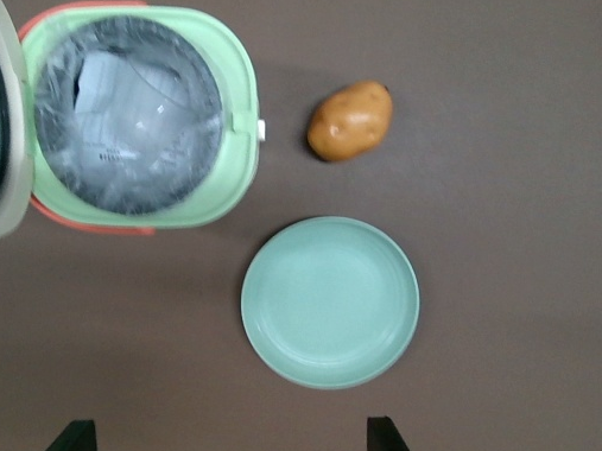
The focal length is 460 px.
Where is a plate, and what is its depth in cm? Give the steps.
Location: (329, 291)
Edge pixels: (241, 303), (418, 303)
Size in the image = 418 - 241 = 177 px
Real size ≈ 19.9 cm
Distance from the camera = focal length * real size / size in the image = 460 * 19.9 / 177 = 51.7 cm
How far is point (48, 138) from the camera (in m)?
0.330
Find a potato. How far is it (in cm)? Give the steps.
Location: (350, 121)
Edge pixels: (309, 143), (391, 102)
Size in the image = sqrt((391 - 309)^2 + (143 - 102)^2) = 92 px
Real size ≈ 8.8 cm
Distance from the camera = focal length * real size / size in the image = 460 * 8.8 / 92 = 44.0 cm
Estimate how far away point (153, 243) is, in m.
0.528
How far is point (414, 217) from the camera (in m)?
0.513
